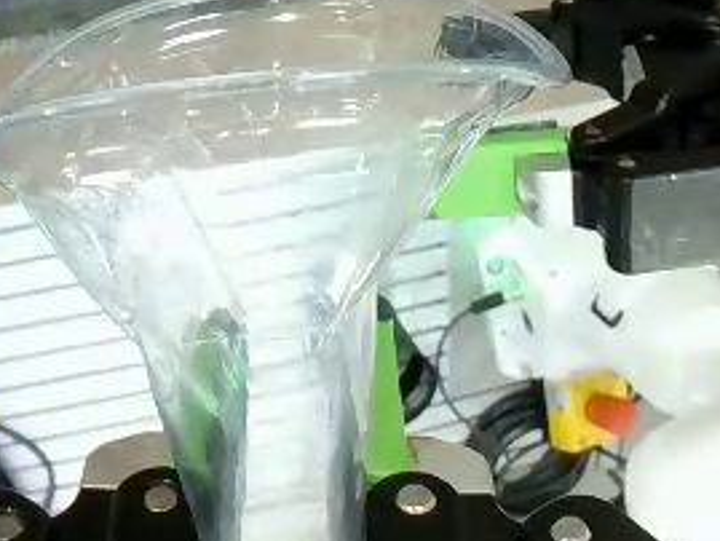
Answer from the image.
### i need the depth for the point at (665, 6)
The camera is 31.0 cm from the point at (665, 6).

### Looking at this photo, what's the depth of the point at (665, 405)?
Close to 70.9 cm.

### How much farther than the point at (293, 419) is the point at (694, 333) from the camera?
The point at (694, 333) is 57.5 cm farther back.

### Where along the depth axis is the point at (542, 429), counting from the camera?
The point at (542, 429) sits about 99.4 cm away.

### Please tell me the depth of the point at (445, 274) as seen from the camera.
About 88.4 cm.

### What depth would a depth sensor at the camera report for the point at (555, 263)?
The camera is 80.4 cm from the point at (555, 263).

